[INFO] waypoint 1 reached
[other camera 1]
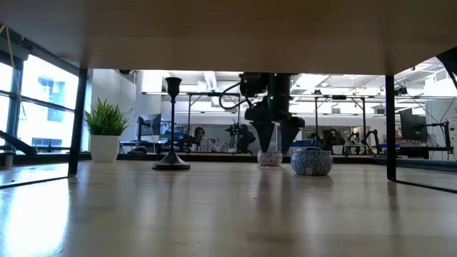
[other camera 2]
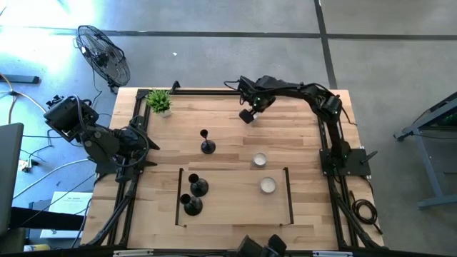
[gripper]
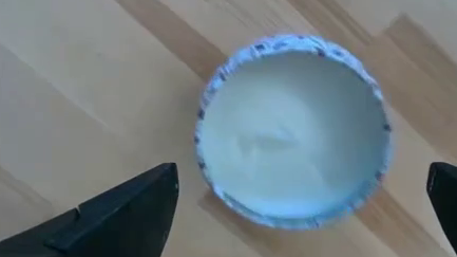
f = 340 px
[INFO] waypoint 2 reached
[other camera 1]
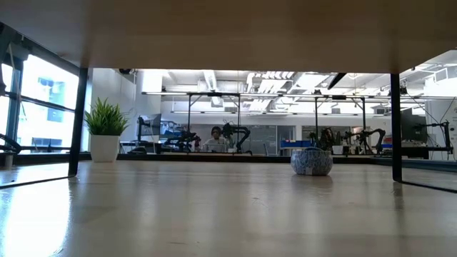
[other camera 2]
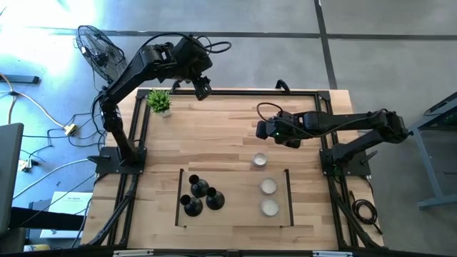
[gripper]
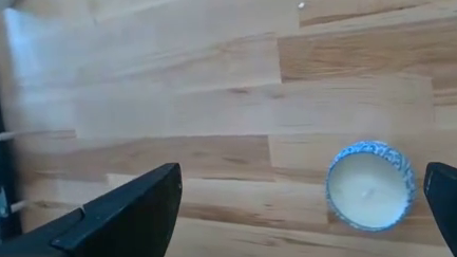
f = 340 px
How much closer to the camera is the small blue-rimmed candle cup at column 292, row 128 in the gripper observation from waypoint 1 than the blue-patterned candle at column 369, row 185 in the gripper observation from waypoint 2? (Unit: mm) 134 millimetres
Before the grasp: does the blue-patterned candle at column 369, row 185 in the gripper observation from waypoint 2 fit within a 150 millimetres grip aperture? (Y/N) Y
